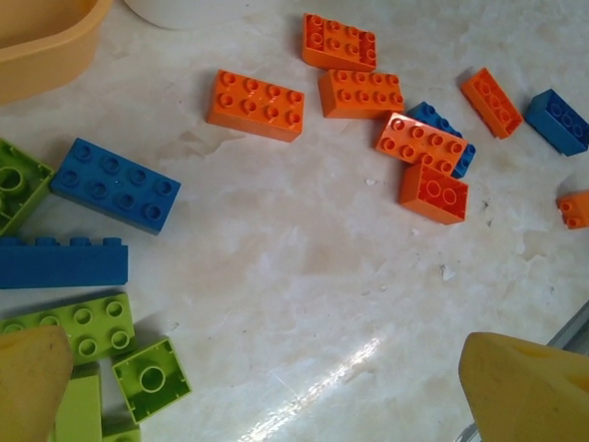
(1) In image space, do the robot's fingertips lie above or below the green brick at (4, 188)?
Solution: The robot's fingertips appear below the green brick at (4, 188) in the 2D image.
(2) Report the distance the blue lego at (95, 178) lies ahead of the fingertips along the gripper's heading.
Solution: Close to 13.2 cm.
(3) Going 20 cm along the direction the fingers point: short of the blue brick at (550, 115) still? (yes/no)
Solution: yes
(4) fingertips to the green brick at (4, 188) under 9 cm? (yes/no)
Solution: no
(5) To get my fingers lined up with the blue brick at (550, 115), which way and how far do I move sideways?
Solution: Around 27.3 cm right.
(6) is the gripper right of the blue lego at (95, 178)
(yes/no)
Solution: yes
